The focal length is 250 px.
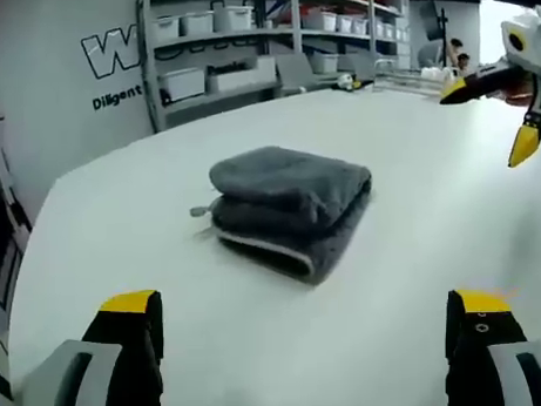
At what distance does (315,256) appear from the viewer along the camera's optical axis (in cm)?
23.7

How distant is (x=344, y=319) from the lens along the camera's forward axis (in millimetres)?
201

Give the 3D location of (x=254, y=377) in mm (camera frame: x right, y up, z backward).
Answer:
(-18, -143, -167)

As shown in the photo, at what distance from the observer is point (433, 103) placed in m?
0.88

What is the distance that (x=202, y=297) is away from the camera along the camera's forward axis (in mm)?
246

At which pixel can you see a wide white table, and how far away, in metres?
(416, 198), 0.332 metres

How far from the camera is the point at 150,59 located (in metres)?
1.51

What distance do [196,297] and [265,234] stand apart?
0.10 meters

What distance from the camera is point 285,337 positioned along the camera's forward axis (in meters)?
0.20

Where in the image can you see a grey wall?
(52, 46)

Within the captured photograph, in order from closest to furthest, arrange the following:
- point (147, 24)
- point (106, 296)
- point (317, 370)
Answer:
point (317, 370)
point (106, 296)
point (147, 24)

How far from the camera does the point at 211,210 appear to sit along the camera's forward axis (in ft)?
1.00

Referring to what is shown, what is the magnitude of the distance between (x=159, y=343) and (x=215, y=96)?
2282mm

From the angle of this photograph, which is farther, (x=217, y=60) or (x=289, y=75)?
(x=217, y=60)

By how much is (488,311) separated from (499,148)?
0.67 metres

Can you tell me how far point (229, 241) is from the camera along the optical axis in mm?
319

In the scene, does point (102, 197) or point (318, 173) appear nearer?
point (318, 173)

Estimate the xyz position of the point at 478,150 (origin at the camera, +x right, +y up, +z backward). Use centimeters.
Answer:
(50.4, 12.1, -44.1)

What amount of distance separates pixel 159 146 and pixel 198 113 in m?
1.86
